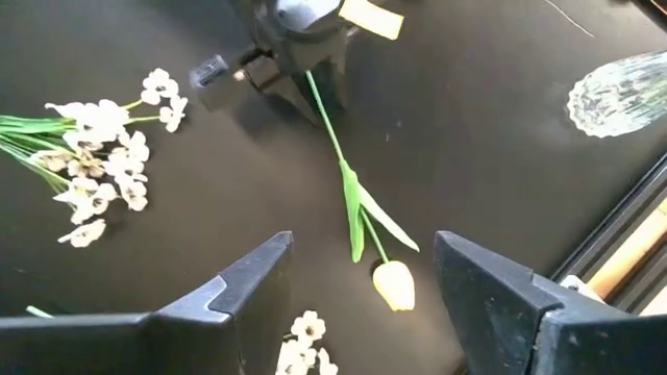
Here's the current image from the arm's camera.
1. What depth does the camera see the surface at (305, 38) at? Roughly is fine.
23 centimetres
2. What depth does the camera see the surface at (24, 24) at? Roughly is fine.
36 centimetres
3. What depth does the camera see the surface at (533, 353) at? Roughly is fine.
6 centimetres
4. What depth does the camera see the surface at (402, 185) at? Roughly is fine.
35 centimetres
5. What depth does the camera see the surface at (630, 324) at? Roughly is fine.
4 centimetres
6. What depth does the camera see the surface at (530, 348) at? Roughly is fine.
6 centimetres
